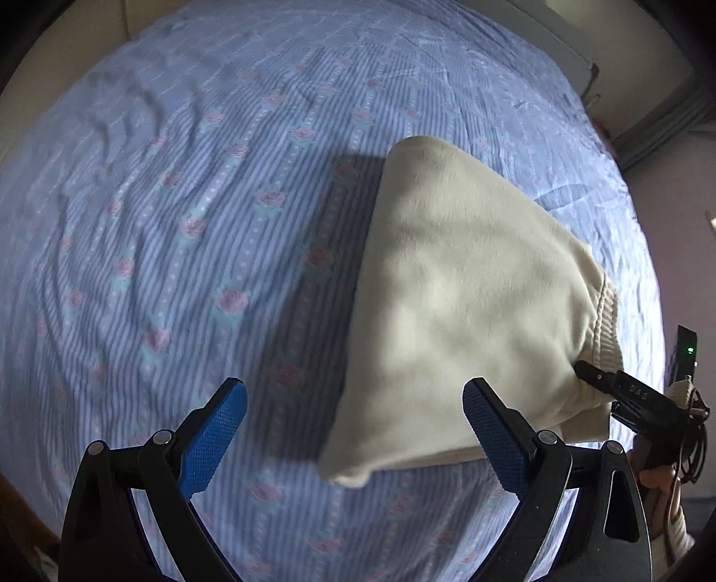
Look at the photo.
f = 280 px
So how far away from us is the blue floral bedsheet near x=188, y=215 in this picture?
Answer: ~7.1 in
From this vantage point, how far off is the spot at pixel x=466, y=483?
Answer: ~7.3 in
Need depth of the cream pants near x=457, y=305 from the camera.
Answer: ~6.9 in
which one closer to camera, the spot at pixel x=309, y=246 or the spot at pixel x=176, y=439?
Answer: The spot at pixel x=176, y=439
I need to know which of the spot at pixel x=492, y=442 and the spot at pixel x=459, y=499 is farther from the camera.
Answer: The spot at pixel x=459, y=499
